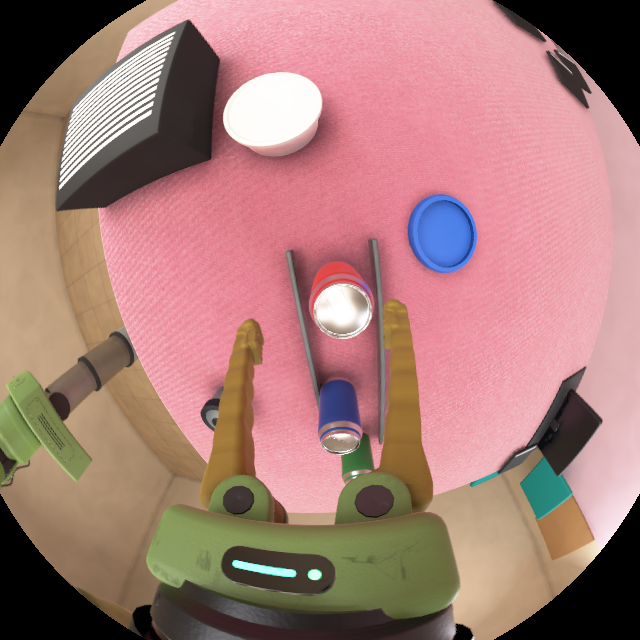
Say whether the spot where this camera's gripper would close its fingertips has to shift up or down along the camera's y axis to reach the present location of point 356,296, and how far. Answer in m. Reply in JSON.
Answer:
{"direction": "up", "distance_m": 0.021}

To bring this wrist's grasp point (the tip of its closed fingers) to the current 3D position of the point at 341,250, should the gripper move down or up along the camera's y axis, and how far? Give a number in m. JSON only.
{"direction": "up", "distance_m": 0.092}

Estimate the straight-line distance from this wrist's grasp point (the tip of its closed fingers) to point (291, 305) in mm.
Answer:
137

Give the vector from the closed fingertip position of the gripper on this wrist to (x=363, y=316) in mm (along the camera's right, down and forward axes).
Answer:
(35, -5, 8)

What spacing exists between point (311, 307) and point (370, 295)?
5.1 centimetres

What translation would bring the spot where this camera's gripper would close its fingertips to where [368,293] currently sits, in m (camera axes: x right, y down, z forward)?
(0.039, -0.024, 0.006)

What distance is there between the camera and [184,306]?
30.7 centimetres

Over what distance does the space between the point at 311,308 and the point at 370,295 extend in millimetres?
52

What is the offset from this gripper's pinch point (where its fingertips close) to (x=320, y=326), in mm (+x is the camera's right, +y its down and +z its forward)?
(-1, 3, 11)

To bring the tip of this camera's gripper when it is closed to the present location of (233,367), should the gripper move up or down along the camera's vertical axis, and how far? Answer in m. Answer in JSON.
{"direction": "down", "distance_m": 0.024}

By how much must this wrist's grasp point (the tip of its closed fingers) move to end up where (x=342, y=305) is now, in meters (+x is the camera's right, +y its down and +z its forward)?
(0.017, -0.014, 0.004)

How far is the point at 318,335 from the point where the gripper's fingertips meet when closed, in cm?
14.7

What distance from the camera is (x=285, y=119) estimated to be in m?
0.165

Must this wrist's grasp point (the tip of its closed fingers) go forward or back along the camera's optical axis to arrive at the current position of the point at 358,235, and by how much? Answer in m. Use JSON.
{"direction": "forward", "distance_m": 0.091}

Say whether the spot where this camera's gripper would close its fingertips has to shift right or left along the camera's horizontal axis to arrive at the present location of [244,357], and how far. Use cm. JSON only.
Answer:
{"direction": "left", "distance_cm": 4.5}

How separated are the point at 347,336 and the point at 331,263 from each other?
4.04 inches

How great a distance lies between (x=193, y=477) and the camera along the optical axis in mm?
1975

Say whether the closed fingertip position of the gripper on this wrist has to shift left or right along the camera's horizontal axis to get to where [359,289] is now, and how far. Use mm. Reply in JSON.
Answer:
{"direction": "right", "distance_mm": 30}

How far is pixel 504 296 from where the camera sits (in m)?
0.285

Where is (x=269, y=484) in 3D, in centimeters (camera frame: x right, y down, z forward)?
(-15.0, 48.9, 51.2)
